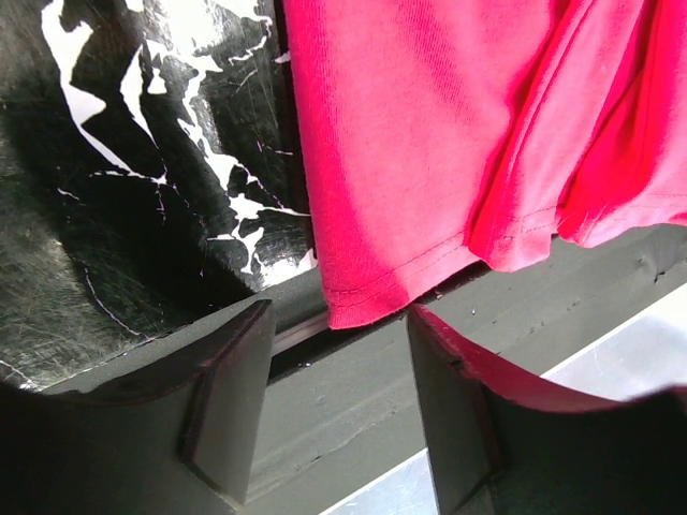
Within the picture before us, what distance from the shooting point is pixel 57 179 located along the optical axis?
9.0 cm

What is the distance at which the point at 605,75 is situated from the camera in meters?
0.136

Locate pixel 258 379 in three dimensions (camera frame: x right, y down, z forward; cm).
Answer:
(-2.6, 3.5, 12.3)

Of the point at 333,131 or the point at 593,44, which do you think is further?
the point at 593,44

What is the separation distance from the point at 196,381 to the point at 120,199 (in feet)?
0.161

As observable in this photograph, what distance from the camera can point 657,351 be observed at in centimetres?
36.7

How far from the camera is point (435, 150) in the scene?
0.408 feet

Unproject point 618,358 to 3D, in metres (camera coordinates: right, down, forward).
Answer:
(0.218, 0.077, 0.329)

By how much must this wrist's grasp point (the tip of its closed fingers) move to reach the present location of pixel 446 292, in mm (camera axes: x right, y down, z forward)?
(45, -6, 30)

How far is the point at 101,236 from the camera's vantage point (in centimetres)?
10.1

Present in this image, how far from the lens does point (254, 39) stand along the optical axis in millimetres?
93

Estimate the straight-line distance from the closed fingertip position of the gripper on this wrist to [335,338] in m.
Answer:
0.017

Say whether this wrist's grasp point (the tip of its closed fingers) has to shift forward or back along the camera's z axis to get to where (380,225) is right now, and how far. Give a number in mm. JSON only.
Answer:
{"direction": "back", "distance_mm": 22}

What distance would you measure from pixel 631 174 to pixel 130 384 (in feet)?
0.575

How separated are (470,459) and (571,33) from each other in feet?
0.387

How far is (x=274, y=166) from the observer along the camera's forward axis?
0.112 metres

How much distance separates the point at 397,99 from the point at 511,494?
9.1 centimetres

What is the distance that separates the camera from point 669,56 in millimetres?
137

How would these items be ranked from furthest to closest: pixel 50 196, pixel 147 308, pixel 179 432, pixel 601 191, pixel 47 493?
pixel 601 191 > pixel 147 308 > pixel 50 196 > pixel 179 432 > pixel 47 493

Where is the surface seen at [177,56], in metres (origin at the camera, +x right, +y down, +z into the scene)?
(-0.036, -0.044, 0.088)

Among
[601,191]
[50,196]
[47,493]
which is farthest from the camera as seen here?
[601,191]

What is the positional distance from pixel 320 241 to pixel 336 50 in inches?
2.05

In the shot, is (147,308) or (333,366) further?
(333,366)

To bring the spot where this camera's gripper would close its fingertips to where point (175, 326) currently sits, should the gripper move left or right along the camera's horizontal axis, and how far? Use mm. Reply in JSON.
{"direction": "left", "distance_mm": 49}

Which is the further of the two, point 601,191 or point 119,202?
point 601,191

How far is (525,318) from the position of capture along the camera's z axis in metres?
0.220
